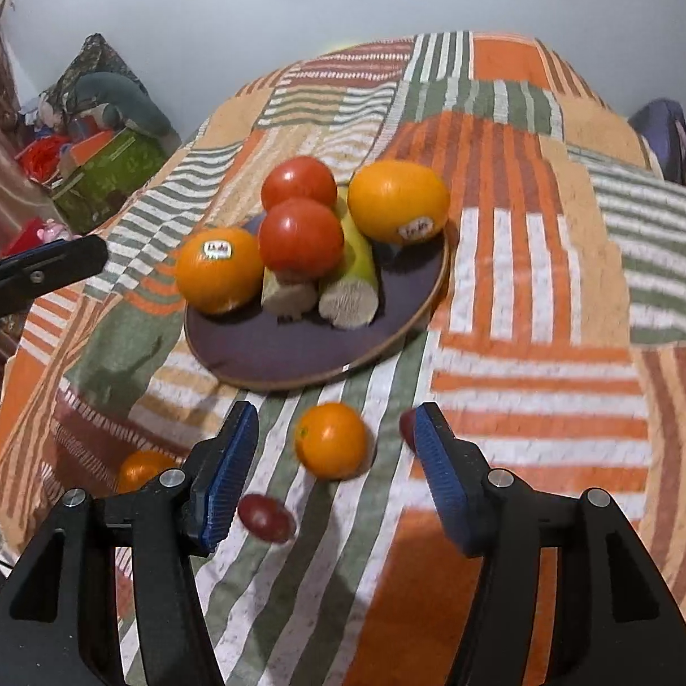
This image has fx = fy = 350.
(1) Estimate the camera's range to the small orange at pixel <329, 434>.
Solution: 5.5 inches
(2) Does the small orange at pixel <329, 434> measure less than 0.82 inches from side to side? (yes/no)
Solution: no
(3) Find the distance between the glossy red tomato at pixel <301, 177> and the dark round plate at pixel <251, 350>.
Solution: 4.4 inches
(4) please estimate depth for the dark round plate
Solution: 8.6 inches
